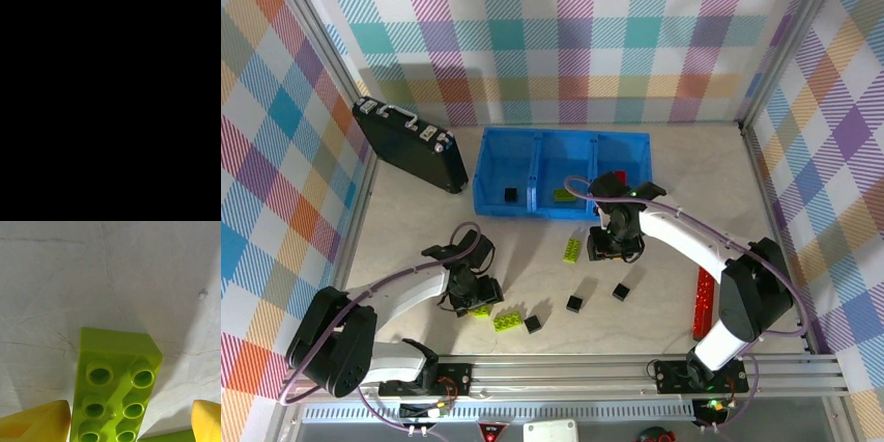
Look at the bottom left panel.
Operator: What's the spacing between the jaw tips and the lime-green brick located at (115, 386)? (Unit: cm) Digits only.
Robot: 2.3
